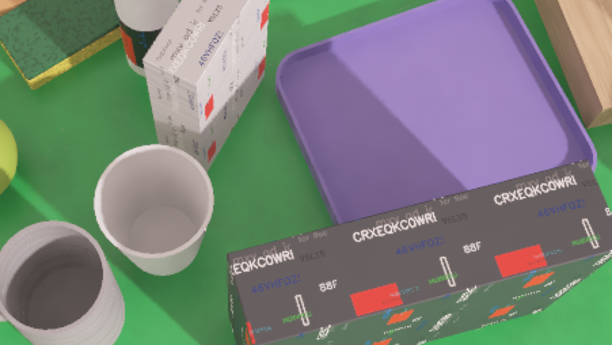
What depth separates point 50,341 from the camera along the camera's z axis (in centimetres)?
62.1

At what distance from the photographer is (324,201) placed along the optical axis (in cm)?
75.1

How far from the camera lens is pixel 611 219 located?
0.589m

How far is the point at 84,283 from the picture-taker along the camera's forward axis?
2.352 feet

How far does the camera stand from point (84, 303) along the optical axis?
0.712 meters

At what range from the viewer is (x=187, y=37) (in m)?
0.615

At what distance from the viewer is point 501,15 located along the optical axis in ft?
2.690

